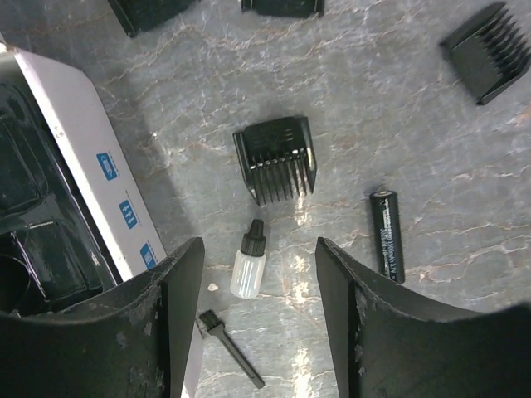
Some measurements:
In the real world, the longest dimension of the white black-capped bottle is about 55 mm.
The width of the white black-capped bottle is 20 mm.
